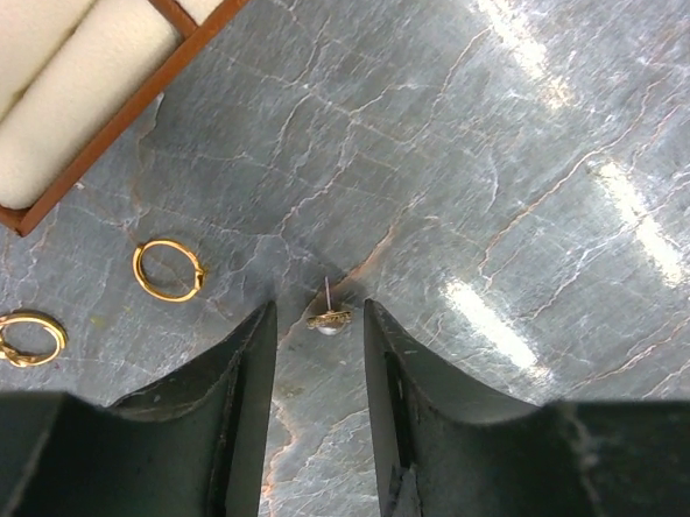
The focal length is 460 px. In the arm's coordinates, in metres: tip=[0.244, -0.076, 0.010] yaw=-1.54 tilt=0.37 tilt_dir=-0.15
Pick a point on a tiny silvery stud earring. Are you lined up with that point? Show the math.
Tiny silvery stud earring: pixel (331, 321)
Spot straight below the gripper: (319, 311)
Gap right in the image ≈ 0.004 m
Gap up in the image ≈ -0.003 m
Image right, in the arm's axes = (cos(yaw), sin(yaw)) = (cos(-1.54), sin(-1.54)) = (0.031, -1.000)
Image up, in the arm's axes = (-sin(yaw), cos(yaw)) = (1.000, 0.031)
Move = gap right · image right + gap up · image up = 0.004 · (0.031, -1.000) + (-0.003) · (1.000, 0.031) = (-0.003, -0.004) m
New position = tip + move = (0.244, -0.076) + (-0.003, -0.004) = (0.241, -0.080) m
Length of the move = √((-0.003)² + (-0.004)²) = 0.005 m
Lined up (within 0.02 m)? 0.005 < 0.02, so yes
